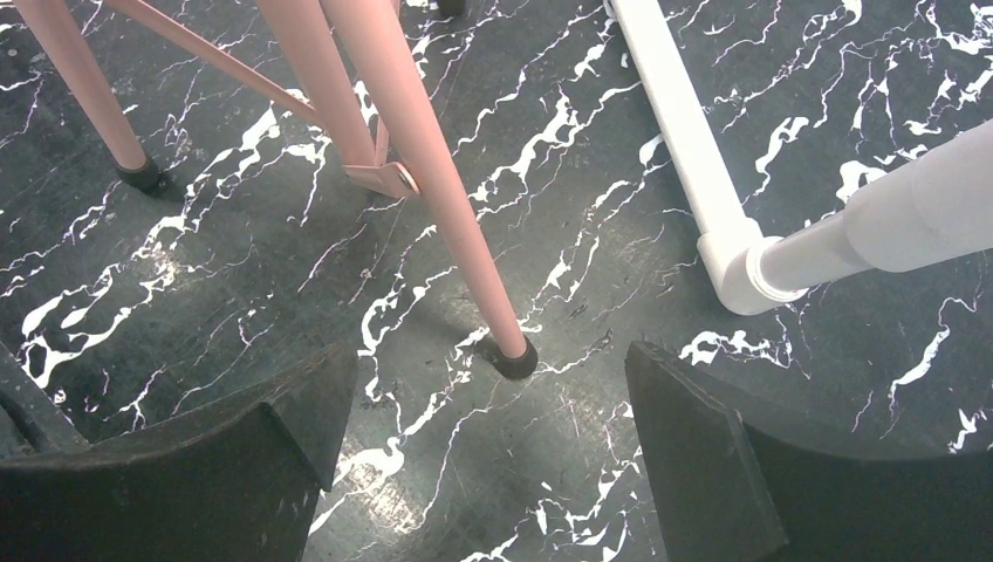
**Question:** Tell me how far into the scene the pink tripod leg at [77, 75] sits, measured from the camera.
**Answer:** roughly 202 millimeters

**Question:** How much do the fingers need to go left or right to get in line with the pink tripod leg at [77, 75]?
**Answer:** 165 millimeters to the left

